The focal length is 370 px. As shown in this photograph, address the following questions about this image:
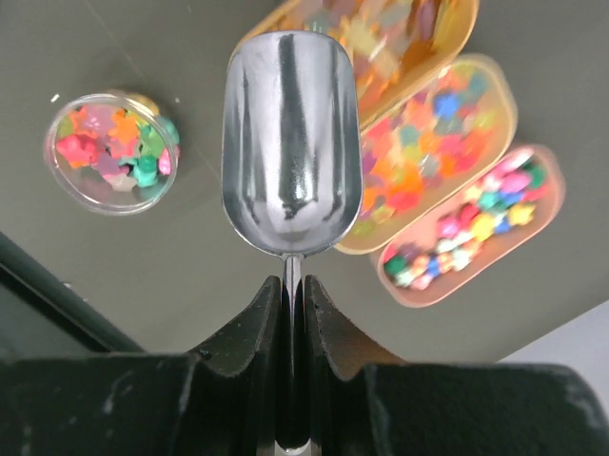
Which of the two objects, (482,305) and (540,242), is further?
(482,305)

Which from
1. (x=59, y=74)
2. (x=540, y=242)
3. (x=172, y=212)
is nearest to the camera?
(x=59, y=74)

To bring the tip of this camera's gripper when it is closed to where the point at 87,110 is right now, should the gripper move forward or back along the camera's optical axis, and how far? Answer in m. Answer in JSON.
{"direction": "forward", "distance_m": 0.099}

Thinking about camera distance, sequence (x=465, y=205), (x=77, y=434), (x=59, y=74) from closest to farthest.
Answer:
(x=77, y=434)
(x=59, y=74)
(x=465, y=205)

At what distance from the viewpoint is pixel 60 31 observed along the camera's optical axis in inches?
10.35

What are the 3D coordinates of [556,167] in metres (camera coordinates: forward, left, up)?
(0.394, -0.269, 0.068)

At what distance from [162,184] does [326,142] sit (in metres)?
0.207

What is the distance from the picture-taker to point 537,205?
372mm

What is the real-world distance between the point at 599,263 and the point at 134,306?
561 mm

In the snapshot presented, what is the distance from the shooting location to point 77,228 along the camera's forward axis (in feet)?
1.082

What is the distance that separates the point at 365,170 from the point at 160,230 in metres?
0.197

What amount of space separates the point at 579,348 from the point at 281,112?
0.612 metres

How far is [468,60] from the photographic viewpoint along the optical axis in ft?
0.945

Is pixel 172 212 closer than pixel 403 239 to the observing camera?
Yes

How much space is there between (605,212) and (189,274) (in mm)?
479

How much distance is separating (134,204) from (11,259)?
0.514 ft

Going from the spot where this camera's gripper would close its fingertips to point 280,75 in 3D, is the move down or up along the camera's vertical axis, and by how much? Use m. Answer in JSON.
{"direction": "up", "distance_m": 0.068}

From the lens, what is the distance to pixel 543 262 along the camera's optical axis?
1.489ft

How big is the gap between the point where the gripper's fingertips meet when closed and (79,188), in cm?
20.5

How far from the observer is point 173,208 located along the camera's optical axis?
0.338 m

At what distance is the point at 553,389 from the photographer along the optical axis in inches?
1.27

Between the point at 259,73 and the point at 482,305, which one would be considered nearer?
the point at 259,73

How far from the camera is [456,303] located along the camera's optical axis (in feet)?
1.506

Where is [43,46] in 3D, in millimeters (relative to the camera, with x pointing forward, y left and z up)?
(265, 188, 133)

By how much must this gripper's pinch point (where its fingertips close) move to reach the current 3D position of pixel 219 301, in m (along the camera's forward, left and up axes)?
(0.245, 0.086, -0.054)

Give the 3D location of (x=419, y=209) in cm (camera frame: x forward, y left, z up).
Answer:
(34.5, -10.6, 2.0)

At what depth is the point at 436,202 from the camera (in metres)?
0.338
